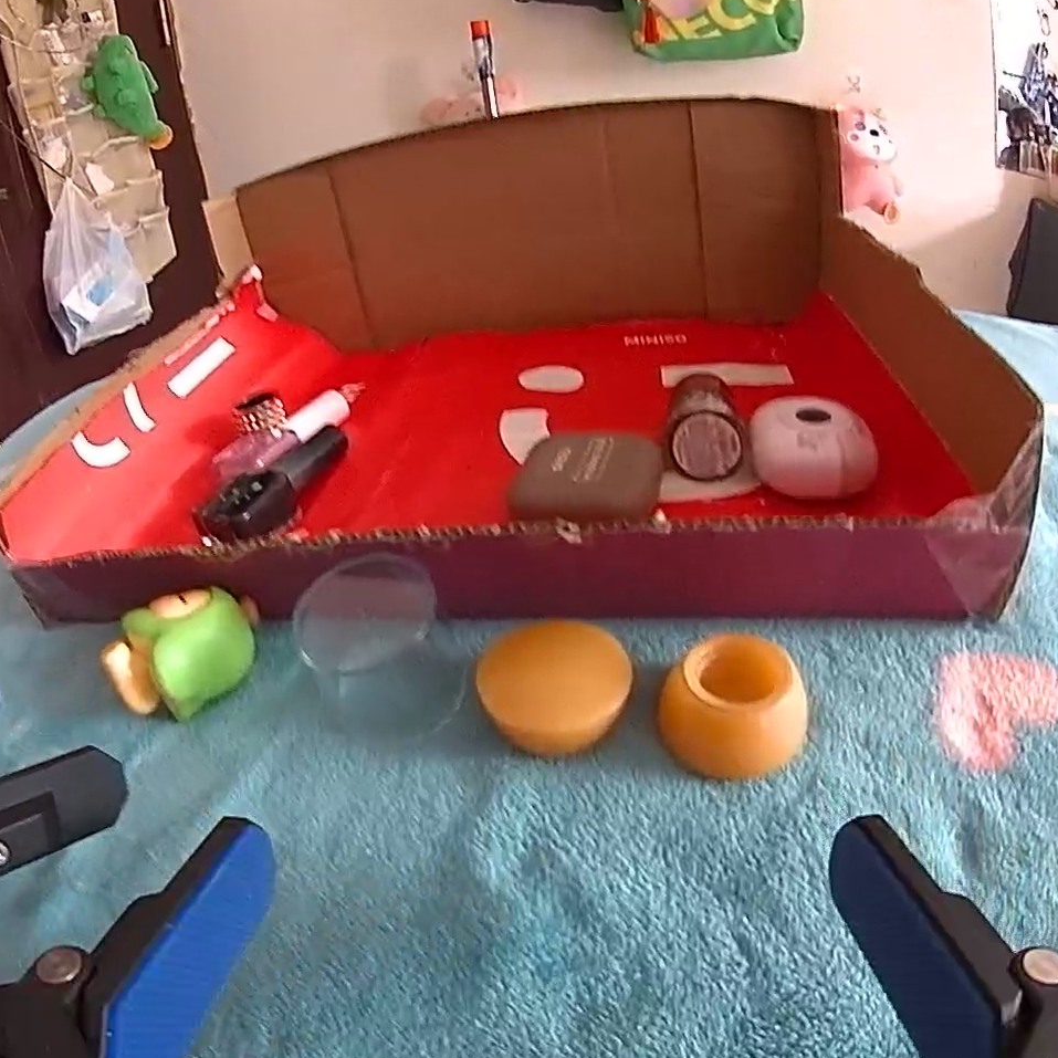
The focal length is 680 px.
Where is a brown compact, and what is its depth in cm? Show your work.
Position in the image: (575, 477)
Opposite edges: (516, 477), (661, 477)
Size in the image = 661 − 516 = 145 px
Physical size ≈ 4.8 cm
Depth = focal length × physical size / size in the image = 680 × 4.8 / 145 = 22.5 cm
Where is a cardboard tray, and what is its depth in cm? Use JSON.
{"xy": [655, 212], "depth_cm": 32.5}
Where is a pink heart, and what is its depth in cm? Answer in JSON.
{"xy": [992, 697], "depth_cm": 15.5}
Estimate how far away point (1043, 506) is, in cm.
21.6
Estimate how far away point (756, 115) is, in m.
0.273
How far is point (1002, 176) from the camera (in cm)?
96.9
